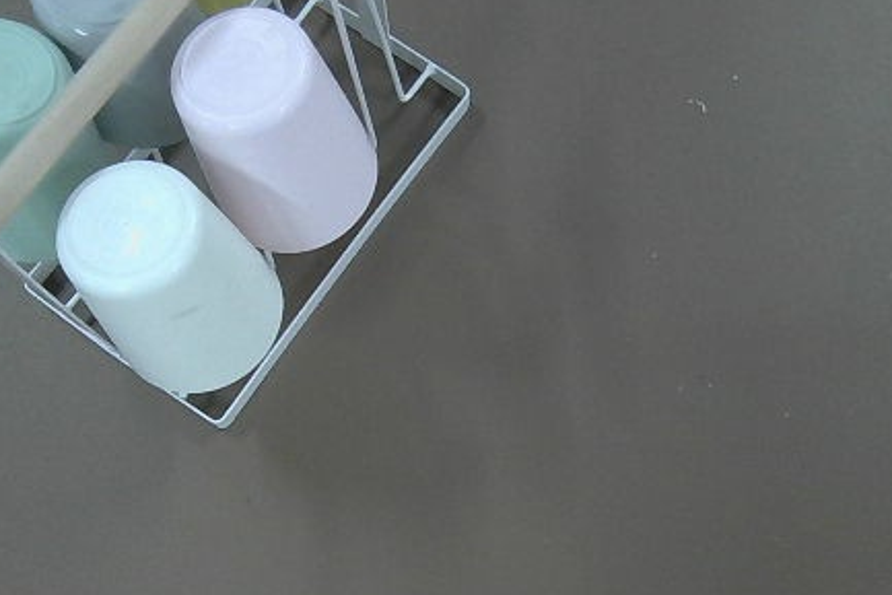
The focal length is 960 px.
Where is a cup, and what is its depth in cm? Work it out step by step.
Pixel: (279, 138)
Opposite edges: (209, 19), (332, 240)
Span in pixels = √((332 - 209)² + (240 - 19)²) = 253 px
Real span ≈ 10.0 cm
Depth = focal length · real span / span in pixels = 960 · 10.0 / 253 = 37.9 cm
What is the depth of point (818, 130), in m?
0.521
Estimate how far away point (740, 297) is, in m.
0.505
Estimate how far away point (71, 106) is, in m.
0.358
